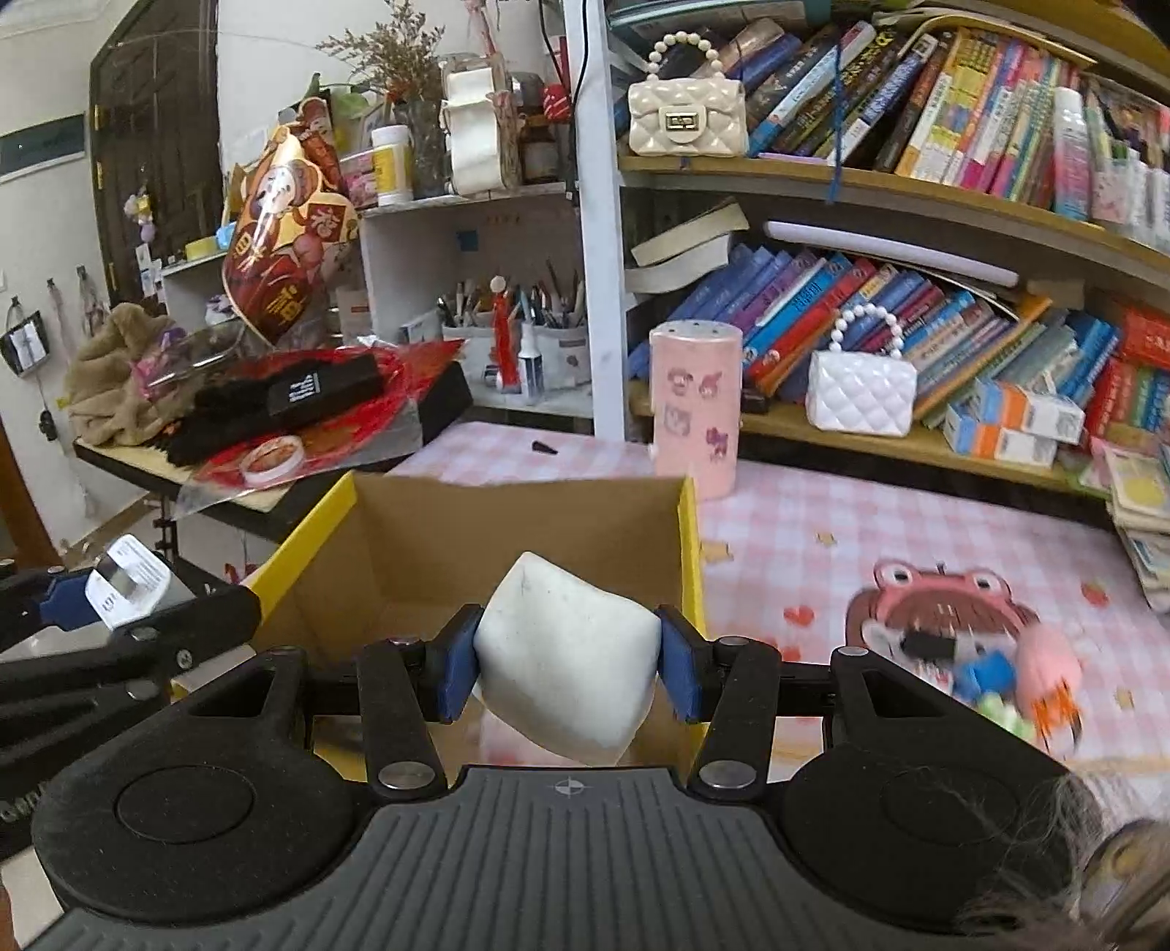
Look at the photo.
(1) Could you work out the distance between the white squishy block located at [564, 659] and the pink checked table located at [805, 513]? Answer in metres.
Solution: Around 0.434 metres.
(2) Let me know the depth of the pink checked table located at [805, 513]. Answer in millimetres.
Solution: The camera is 488 millimetres from the pink checked table located at [805, 513].
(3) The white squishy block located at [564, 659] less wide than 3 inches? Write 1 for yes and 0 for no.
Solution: 1
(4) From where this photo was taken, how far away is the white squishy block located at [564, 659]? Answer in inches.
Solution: Its depth is about 4.7 inches.
